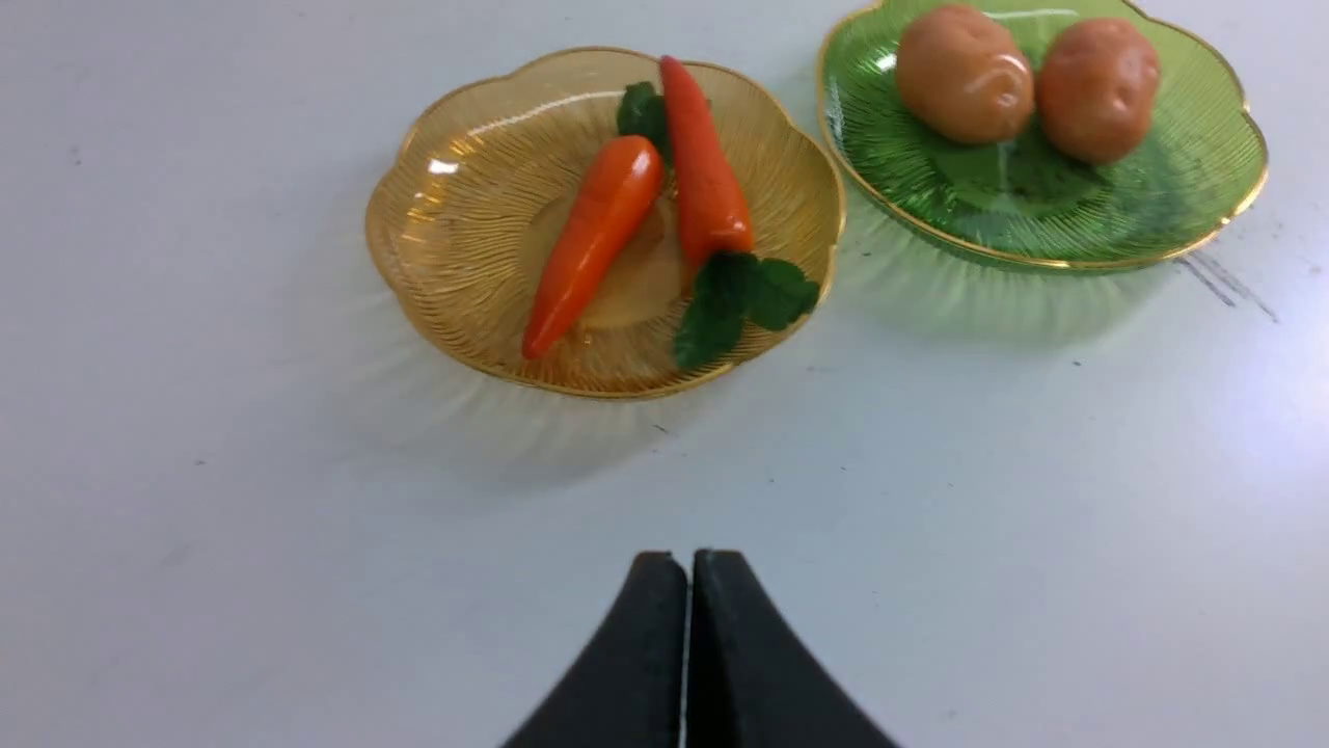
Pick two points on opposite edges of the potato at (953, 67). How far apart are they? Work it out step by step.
Physical span ≈ 8.6 cm
Endpoints: (903, 34), (1029, 118)
Apparent span = √((1029 − 903)² + (118 − 34)²) = 151 px
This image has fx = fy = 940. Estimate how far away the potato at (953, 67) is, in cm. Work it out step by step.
Distance = focal length × physical span ÷ apparent span = 940 × 8.6 ÷ 151 = 53.5 cm
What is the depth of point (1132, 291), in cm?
51.1
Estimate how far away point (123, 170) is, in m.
0.56
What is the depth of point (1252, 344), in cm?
49.4
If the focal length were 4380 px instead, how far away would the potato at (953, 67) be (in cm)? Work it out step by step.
Distance = focal length × physical span ÷ apparent span = 4380 × 8.6 ÷ 151 = 249.5 cm
